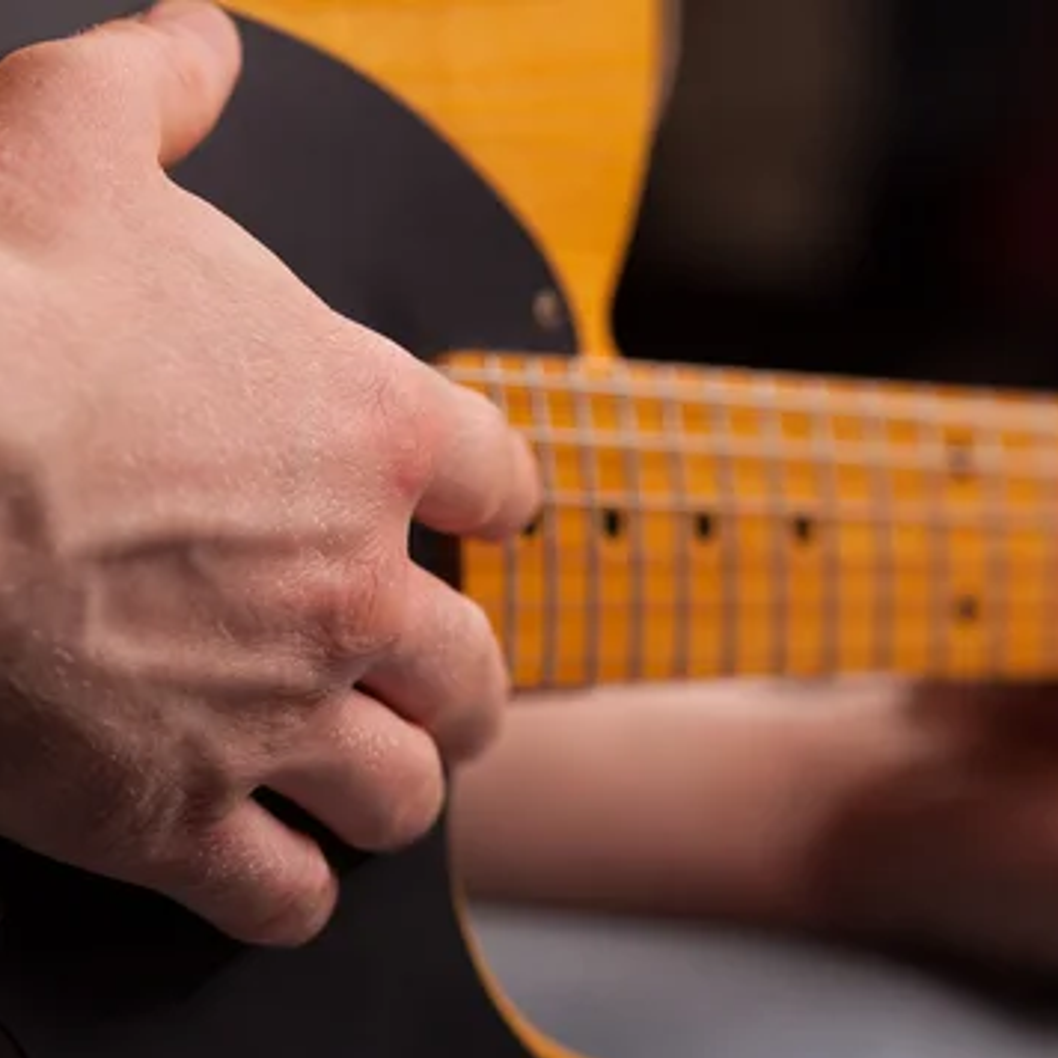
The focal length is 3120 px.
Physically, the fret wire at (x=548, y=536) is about 0.054 m in length.
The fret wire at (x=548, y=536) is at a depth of 0.554 m.
